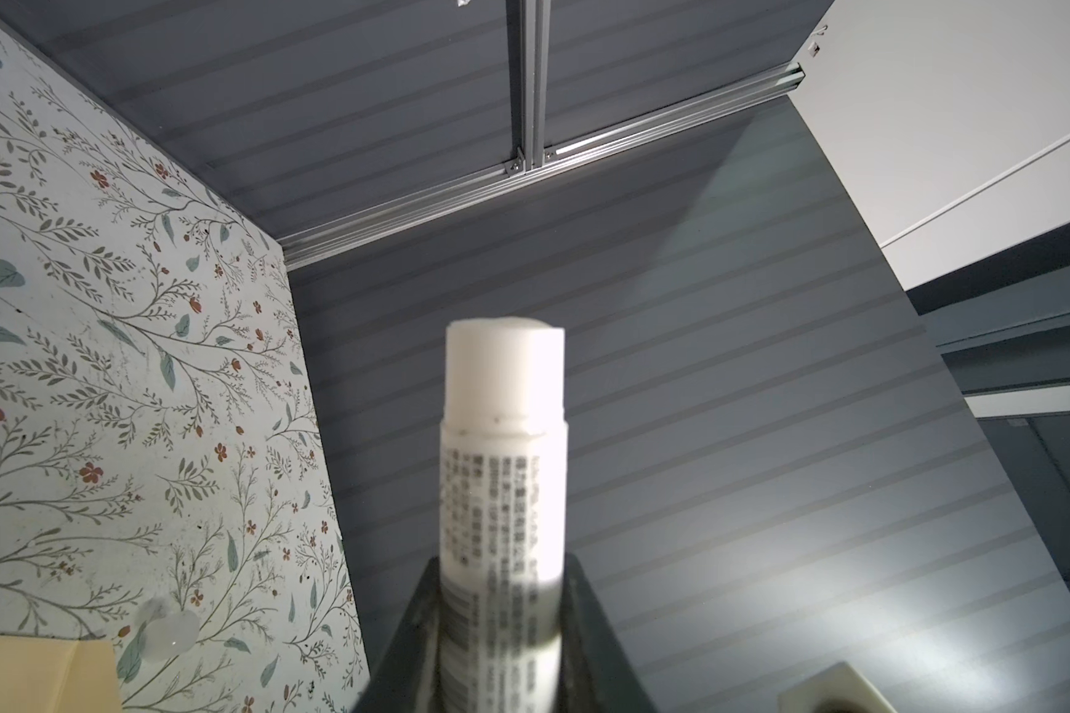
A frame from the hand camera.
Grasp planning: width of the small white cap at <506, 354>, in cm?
2.2 cm or so.

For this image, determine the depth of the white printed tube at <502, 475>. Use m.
0.073 m from the camera.

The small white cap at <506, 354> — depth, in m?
I'd say 0.073 m.

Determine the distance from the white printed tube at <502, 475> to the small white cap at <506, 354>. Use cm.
Roughly 2.0 cm in a straight line.

